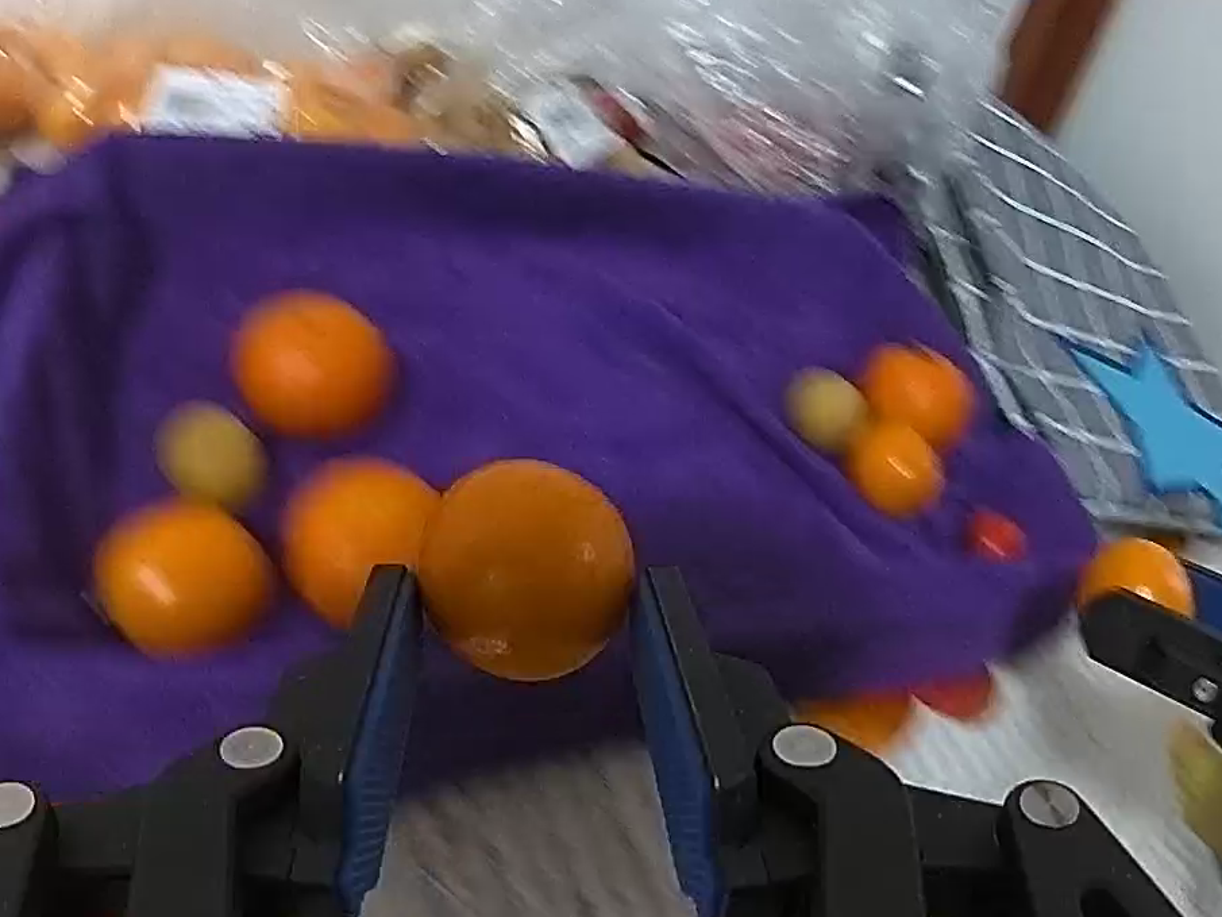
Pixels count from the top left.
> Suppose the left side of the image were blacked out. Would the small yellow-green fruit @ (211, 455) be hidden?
yes
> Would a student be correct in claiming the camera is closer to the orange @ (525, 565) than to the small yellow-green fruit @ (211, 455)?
yes
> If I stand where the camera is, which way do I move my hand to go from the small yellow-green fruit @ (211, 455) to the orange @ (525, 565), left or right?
right
